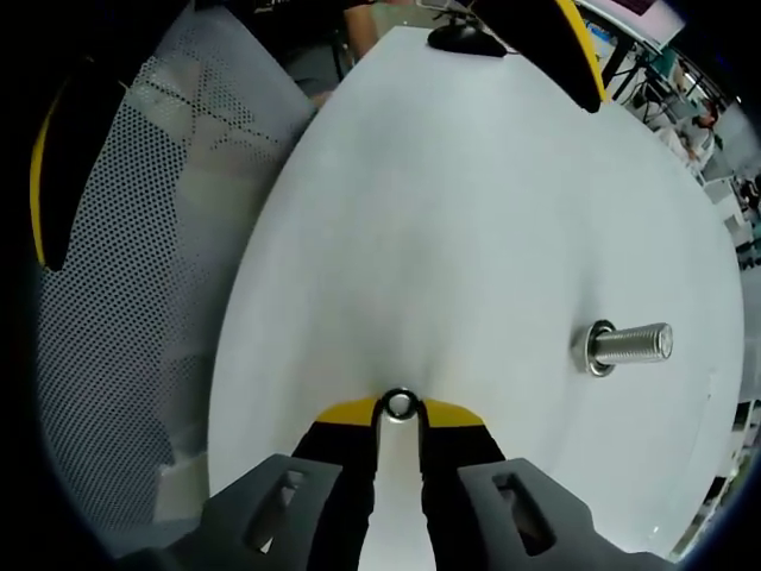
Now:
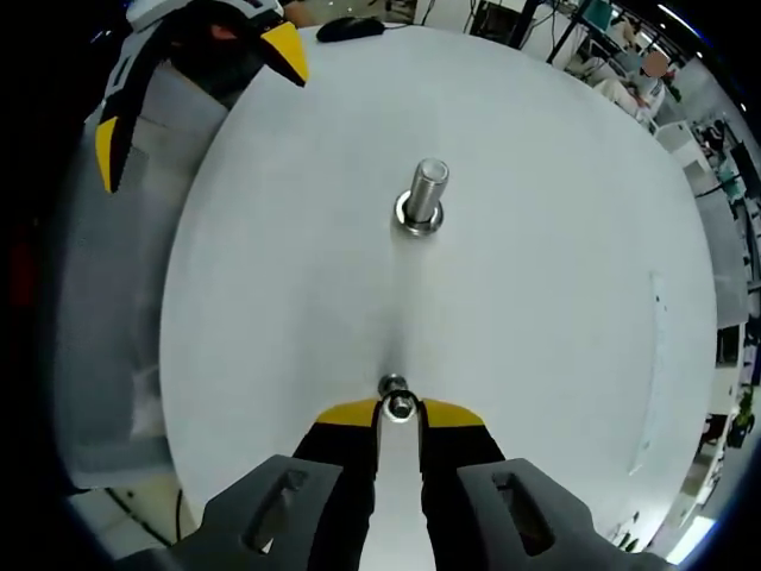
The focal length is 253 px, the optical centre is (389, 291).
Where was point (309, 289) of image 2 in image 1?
hidden
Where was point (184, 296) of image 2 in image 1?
[250, 405]
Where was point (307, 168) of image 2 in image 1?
[468, 246]
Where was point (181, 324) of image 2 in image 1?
[245, 439]
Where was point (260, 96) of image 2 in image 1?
[368, 99]
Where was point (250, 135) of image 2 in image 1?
[360, 156]
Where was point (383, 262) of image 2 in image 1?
[553, 404]
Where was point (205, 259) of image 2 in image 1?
[288, 362]
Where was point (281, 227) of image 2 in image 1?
[432, 343]
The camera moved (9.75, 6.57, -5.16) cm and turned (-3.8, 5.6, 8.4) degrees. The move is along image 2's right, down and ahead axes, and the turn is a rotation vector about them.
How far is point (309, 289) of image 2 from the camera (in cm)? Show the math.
In image 1: hidden, so can't triangulate
Estimated depth ≈ 17.5 cm
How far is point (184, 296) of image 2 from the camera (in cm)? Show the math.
In image 1: (250, 405)
Lens distortion: too large to triangulate
Estimated depth ≈ 16.8 cm
